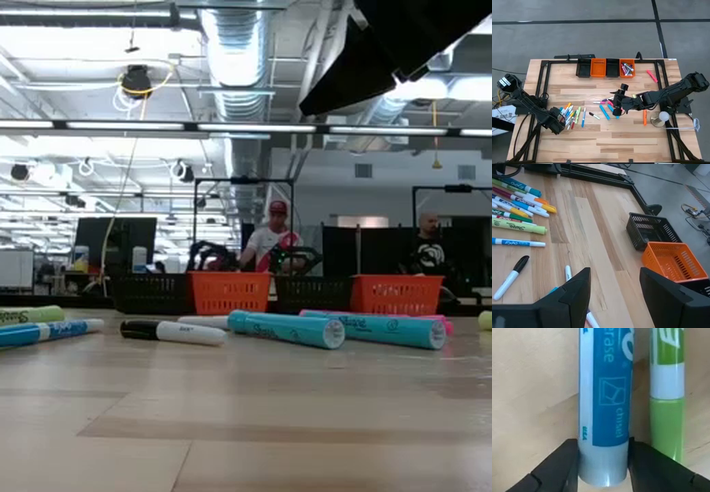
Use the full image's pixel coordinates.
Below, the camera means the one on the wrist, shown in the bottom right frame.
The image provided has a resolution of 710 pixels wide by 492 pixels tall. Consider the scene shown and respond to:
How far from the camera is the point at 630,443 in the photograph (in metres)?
0.11

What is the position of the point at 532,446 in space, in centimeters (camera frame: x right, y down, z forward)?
(-3.0, 1.6, 11.6)

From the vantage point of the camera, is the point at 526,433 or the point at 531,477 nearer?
the point at 531,477

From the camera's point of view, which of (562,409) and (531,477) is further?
(562,409)

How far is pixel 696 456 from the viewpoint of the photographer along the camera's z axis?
0.11m

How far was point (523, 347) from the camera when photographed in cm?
10.2

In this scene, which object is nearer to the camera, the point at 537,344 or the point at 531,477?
the point at 531,477

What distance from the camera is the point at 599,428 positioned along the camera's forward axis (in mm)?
90

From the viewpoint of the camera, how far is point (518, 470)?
0.399 feet

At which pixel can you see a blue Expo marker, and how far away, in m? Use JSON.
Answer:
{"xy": [604, 351], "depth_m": 0.083}

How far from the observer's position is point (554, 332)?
98 millimetres

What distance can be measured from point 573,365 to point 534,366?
0.60 inches

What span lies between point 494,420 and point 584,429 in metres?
0.05

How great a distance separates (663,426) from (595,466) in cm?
2.7

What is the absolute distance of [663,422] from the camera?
0.10 m

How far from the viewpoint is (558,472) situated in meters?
0.07

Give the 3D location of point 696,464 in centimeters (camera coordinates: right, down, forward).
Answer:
(3.7, 2.1, 11.0)
